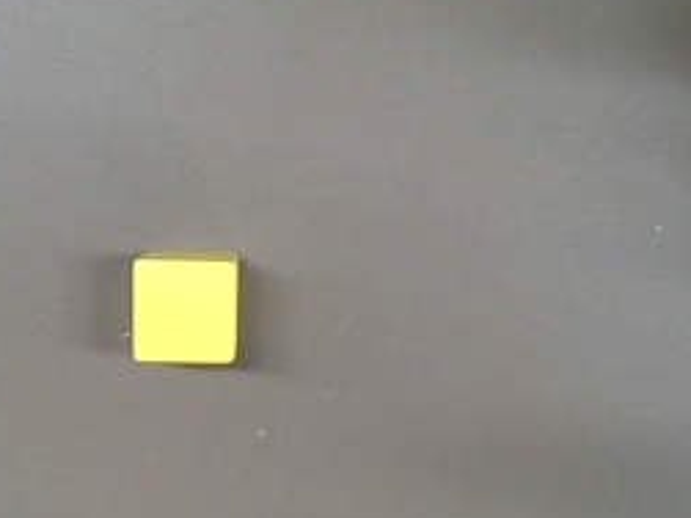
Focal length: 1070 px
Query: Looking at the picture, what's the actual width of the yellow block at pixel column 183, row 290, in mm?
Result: Approximately 53 mm
